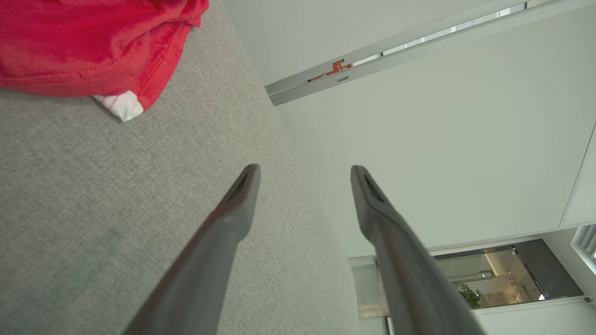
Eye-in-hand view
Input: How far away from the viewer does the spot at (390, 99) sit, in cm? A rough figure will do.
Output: 71
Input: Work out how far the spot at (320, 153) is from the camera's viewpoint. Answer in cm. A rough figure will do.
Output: 86
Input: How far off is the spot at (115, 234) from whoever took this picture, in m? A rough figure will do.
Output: 0.13
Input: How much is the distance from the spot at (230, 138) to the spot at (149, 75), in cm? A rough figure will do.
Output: 10
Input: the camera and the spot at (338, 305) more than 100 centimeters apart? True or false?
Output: False.
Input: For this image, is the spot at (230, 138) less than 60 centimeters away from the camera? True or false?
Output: True.
